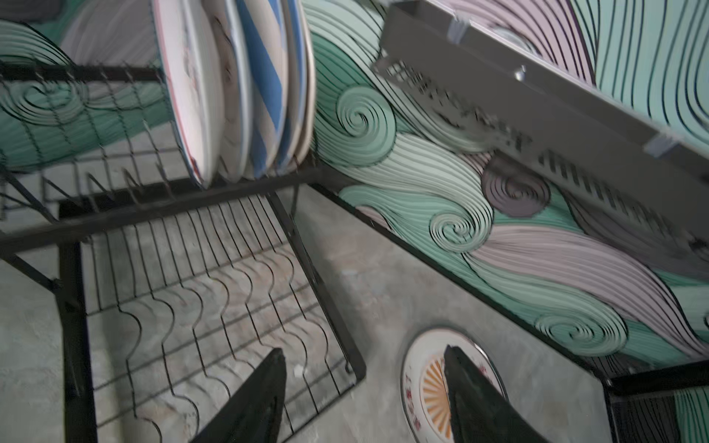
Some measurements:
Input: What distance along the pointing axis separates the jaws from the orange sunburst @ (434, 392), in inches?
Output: 7.2 inches
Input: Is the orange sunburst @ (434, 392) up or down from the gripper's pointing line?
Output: down
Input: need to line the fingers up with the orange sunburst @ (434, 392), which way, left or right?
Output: right
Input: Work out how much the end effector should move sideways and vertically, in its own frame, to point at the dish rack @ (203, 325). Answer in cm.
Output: left by 23.4 centimeters; down by 21.0 centimeters
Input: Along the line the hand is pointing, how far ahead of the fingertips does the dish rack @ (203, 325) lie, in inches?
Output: 8.0 inches
